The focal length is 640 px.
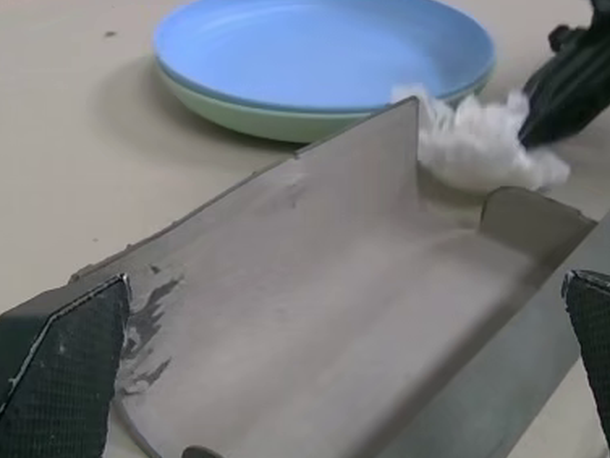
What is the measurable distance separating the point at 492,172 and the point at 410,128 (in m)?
0.044

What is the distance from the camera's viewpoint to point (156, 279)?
167 millimetres

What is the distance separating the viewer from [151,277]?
166 mm

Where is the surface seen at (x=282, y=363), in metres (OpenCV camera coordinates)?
(-0.007, 0.042, 0.198)

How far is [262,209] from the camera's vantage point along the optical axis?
19.8 centimetres

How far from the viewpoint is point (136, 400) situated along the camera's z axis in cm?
18.1

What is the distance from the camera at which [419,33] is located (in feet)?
1.386

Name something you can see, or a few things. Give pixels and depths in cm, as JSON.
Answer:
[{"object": "tissue", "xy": [471, 141], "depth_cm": 27.0}, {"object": "mint green plate", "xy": [262, 117], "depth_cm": 31.1}]

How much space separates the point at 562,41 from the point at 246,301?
204 mm

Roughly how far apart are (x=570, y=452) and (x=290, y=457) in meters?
0.076

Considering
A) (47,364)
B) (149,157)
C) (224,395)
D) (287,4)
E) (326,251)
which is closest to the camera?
(47,364)

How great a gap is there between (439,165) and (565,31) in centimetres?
10.4

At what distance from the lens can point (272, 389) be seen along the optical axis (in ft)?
0.619

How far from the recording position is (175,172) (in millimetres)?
300

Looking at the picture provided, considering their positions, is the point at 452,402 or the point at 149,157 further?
the point at 149,157

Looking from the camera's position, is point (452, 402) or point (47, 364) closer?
point (47, 364)

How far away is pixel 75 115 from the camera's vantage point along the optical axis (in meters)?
0.351

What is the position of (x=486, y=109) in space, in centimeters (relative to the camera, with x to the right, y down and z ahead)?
(8.0, -5.3, 28.1)
